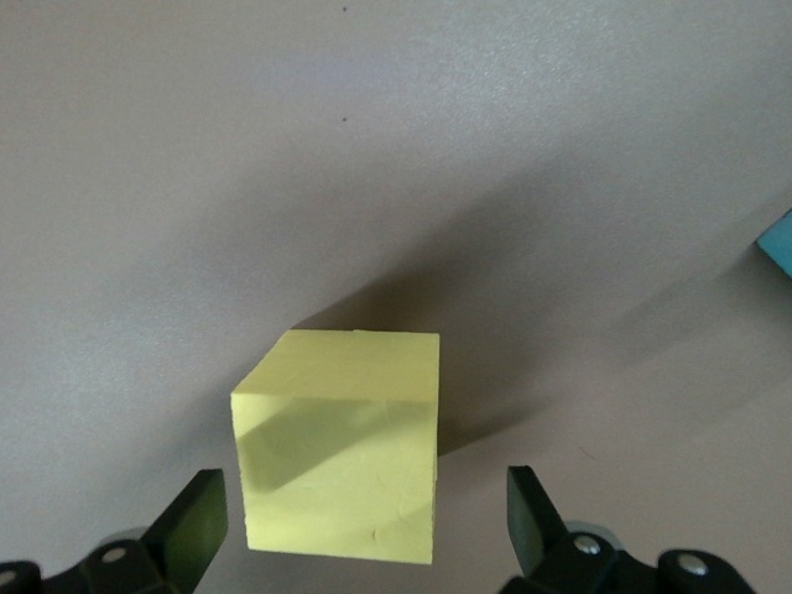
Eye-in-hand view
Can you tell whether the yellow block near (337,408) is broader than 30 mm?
yes
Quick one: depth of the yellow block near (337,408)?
0.146 m or so.
